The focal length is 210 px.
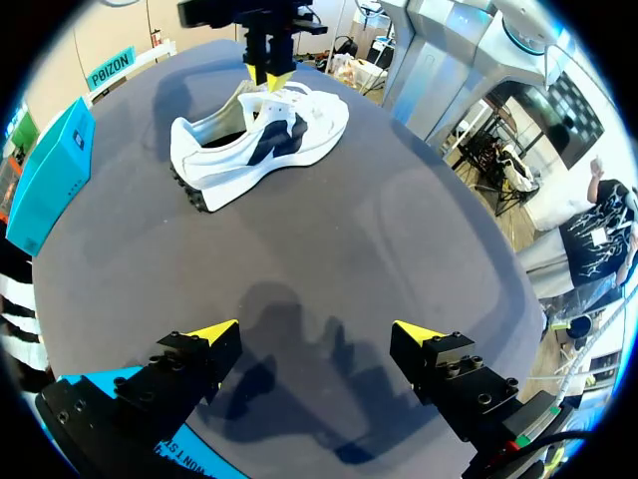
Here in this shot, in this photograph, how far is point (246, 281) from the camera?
0.758ft

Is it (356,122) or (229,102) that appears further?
(356,122)

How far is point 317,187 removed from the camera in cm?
29.2

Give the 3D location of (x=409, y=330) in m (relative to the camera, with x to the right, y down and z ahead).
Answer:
(0.044, 0.041, 0.088)

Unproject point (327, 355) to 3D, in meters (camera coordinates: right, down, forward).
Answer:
(0.011, 0.126, 0.215)

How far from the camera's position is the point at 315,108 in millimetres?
266

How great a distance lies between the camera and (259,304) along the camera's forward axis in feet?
0.735

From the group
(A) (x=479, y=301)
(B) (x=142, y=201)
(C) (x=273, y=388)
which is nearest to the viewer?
(C) (x=273, y=388)

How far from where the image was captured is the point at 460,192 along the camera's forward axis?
0.351m

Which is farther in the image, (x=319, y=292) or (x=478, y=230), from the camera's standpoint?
(x=478, y=230)

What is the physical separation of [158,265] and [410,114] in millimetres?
833

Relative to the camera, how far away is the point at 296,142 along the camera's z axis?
0.846 feet

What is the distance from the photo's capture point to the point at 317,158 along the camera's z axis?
29.9cm

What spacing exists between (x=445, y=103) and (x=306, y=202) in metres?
0.668

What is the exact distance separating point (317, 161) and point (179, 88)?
0.476m

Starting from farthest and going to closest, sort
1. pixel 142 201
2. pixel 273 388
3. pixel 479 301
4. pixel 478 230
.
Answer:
1. pixel 478 230
2. pixel 479 301
3. pixel 142 201
4. pixel 273 388

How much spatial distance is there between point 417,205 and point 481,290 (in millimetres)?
194

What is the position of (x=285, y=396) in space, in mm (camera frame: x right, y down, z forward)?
(-36, 171, 190)

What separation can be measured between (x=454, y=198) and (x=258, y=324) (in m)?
0.395

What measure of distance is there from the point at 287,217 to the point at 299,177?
6.8cm

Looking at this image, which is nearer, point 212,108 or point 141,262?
point 141,262

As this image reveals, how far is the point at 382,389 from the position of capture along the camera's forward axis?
0.677 feet

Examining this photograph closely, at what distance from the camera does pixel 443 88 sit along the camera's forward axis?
1.501 feet
